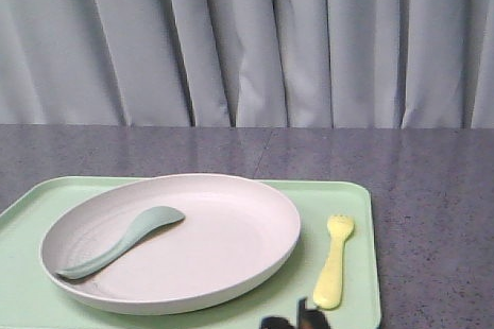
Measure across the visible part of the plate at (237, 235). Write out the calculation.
Physical size ≈ 21.8 cm
Edges: (42, 263), (299, 226)
Apparent size = sqrt((299 - 42)^2 + (263 - 226)^2) = 260 px
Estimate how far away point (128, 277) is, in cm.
44.8
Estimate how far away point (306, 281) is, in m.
0.442
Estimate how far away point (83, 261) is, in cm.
46.8
